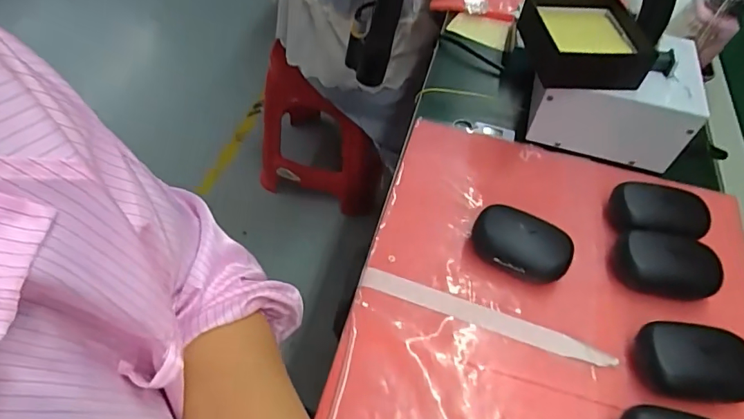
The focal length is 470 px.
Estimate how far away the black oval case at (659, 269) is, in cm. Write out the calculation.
Opposite edges: (610, 253), (723, 278)
Physical size ~ 10.2 cm
Size in pixels = sqrt((723 - 610)**2 + (278 - 253)**2) = 116 px
Distance = focal length * physical size / size in pixels = 470 * 10.2 / 116 = 41.3 cm
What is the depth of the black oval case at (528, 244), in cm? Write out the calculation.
Opposite edges: (474, 221), (569, 266)
Physical size ~ 9.3 cm
Size in pixels = sqrt((569 - 474)**2 + (266 - 221)**2) = 105 px
Distance = focal length * physical size / size in pixels = 470 * 9.3 / 105 = 41.6 cm
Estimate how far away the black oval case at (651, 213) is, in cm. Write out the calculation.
Opposite edges: (607, 203), (710, 215)
Physical size ~ 9.9 cm
Size in pixels = sqrt((710 - 607)**2 + (215 - 203)**2) = 104 px
Distance = focal length * physical size / size in pixels = 470 * 9.9 / 104 = 44.7 cm
